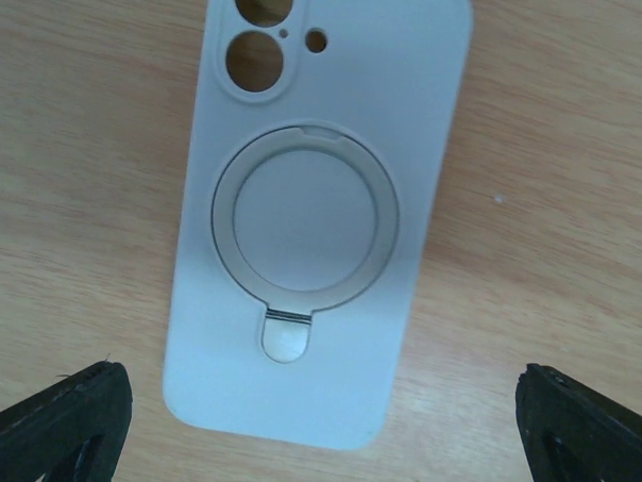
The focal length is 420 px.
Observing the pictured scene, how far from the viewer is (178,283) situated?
131 mm

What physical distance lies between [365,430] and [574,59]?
0.453 ft

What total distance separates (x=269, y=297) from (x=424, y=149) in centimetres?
6.6

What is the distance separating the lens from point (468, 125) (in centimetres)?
13.3

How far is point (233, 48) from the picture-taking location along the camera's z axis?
12.7 cm

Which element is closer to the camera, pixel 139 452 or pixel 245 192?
pixel 245 192

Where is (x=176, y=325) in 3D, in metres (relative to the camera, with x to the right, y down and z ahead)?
(-0.046, 0.027, 0.134)

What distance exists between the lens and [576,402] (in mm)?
74

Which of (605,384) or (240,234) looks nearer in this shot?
(240,234)

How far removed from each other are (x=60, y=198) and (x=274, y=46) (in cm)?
8.5

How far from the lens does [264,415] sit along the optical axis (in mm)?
139

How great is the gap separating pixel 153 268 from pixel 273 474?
88 mm

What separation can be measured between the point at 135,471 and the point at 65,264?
0.081m

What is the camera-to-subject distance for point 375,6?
0.383 ft

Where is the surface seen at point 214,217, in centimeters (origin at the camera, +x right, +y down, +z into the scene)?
(-3.3, -0.7, 12.7)

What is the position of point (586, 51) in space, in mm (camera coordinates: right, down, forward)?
(84, -60, 130)

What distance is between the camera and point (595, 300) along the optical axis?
14.4 centimetres

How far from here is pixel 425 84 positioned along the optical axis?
121mm

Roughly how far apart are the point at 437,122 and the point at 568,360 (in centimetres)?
9.8

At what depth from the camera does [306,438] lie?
0.460 feet
